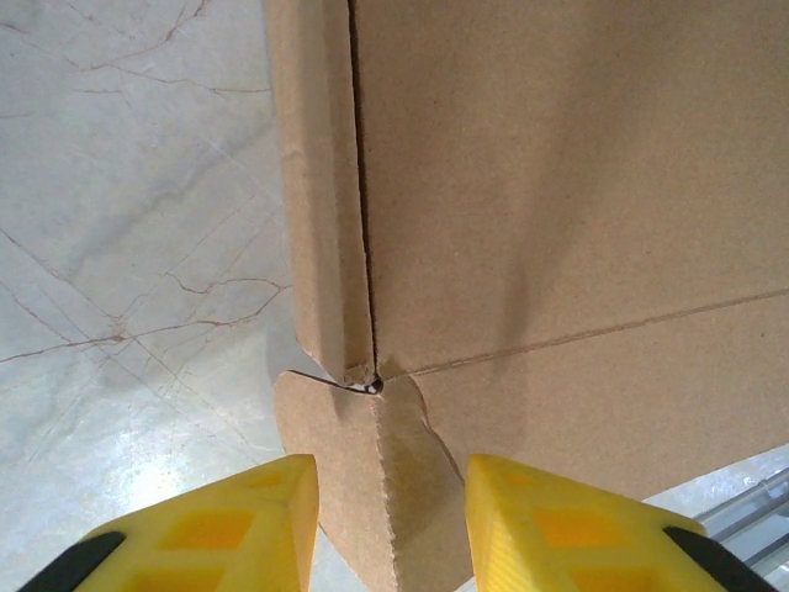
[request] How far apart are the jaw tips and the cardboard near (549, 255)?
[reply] 0.055 m
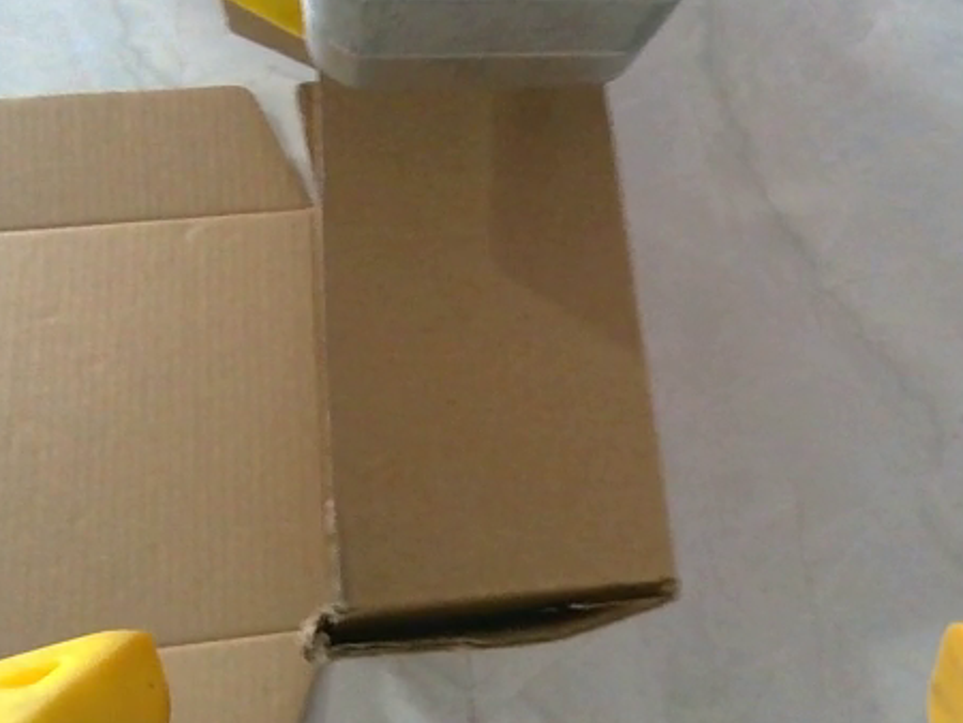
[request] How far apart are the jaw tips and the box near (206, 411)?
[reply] 0.209 m
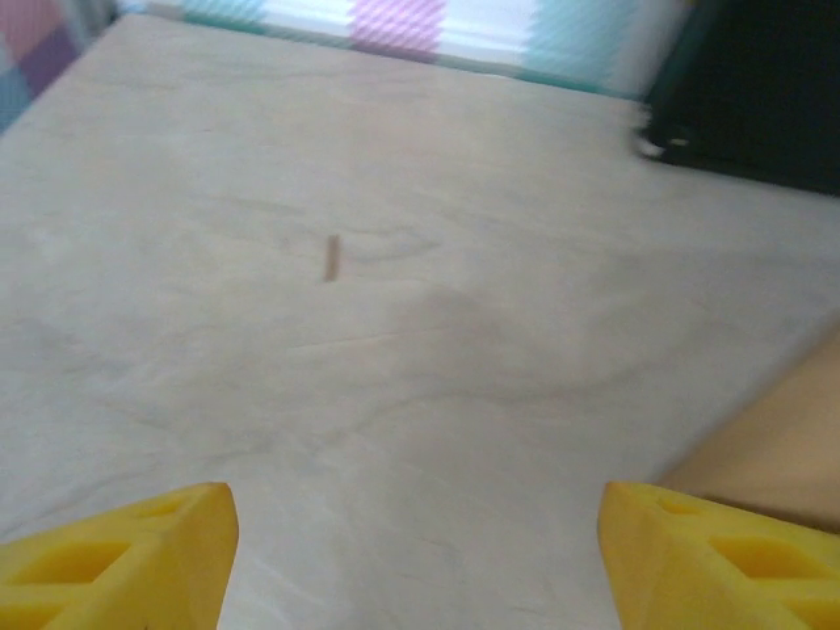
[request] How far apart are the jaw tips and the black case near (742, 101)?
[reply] 0.431 m
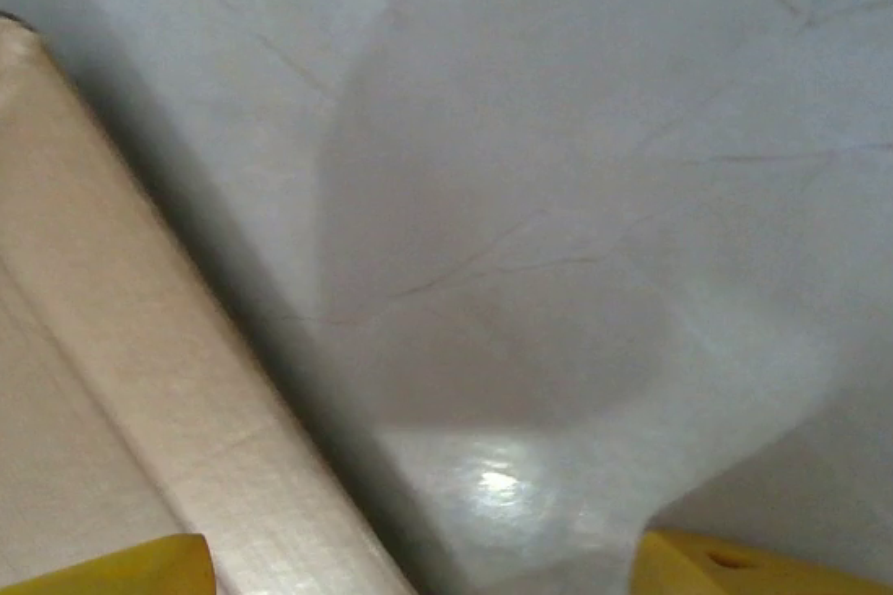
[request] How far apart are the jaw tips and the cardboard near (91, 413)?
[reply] 0.088 m
